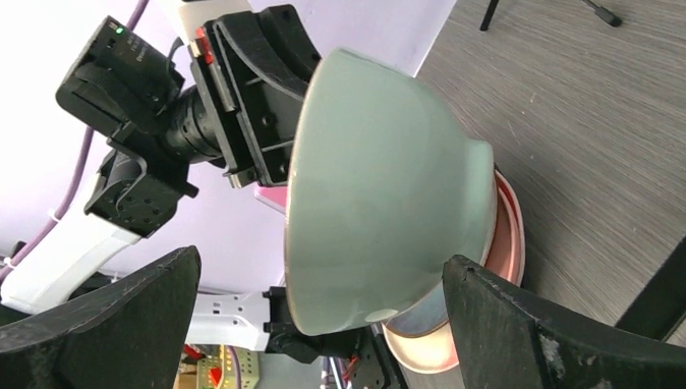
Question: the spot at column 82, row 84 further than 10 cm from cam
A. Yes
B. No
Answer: A.

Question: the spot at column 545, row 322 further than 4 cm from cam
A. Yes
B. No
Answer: A.

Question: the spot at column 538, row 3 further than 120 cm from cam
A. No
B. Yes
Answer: A.

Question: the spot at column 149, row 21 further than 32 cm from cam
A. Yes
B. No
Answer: A.

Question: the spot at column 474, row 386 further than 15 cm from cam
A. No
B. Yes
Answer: A.

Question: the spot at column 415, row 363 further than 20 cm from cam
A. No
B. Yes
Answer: B.

